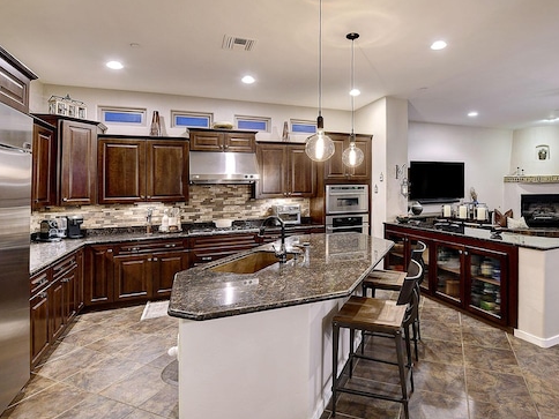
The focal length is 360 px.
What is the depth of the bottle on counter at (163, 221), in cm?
497.7
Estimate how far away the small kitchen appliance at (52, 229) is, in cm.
436.3
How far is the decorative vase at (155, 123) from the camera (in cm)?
500.0
